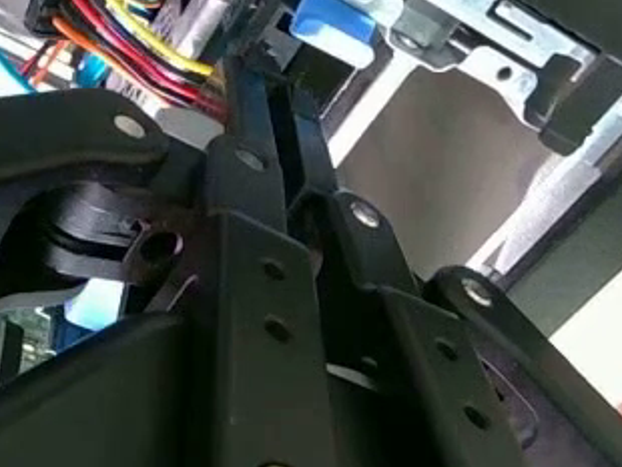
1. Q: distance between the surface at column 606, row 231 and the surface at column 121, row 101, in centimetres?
It comes to 11.3 cm.
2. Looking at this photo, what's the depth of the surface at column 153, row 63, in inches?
Depth: 6.4 in.
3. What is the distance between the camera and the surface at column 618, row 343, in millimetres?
I'd estimate 472 mm.
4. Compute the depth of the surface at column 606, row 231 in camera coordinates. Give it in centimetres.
It's about 17.9 cm away.
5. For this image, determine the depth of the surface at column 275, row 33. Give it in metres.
0.160 m, roughly.
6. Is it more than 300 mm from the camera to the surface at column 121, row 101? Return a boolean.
False
